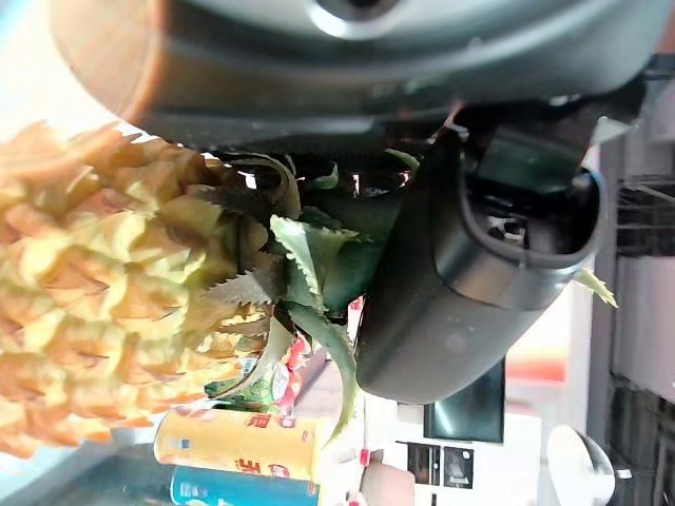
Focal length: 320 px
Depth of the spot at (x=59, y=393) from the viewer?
~0.078 metres

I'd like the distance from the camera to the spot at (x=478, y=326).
~0.064 metres

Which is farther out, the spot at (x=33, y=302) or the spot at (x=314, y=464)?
the spot at (x=314, y=464)

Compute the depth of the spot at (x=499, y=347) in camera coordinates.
~0.070 metres

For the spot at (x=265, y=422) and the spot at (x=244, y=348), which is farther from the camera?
the spot at (x=265, y=422)

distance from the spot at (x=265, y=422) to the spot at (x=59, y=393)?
~0.313 metres

